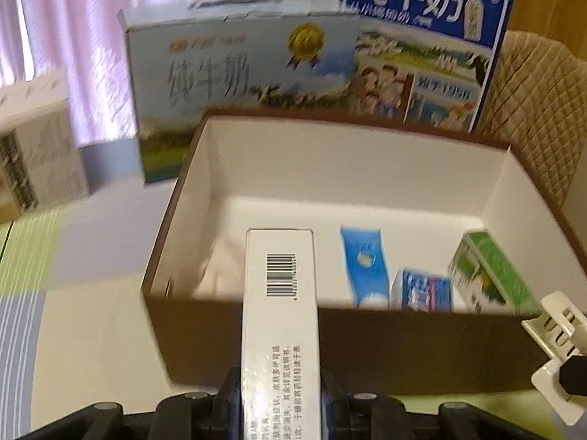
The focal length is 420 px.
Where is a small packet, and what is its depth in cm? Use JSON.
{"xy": [422, 290], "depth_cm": 35.7}
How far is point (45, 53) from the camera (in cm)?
103.8
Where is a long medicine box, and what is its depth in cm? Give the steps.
Position in the image: (280, 324)
Edge pixels: (241, 359), (319, 359)
Span in the image = 319 − 241 = 78 px
Real span ≈ 2.6 cm
Depth = focal length × real span / span in the image = 420 × 2.6 / 78 = 14.0 cm
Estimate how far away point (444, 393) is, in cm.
31.7
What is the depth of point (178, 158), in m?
0.474
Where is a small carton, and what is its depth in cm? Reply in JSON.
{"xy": [495, 274], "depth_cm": 34.2}
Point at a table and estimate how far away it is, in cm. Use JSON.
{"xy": [33, 313], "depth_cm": 34.9}
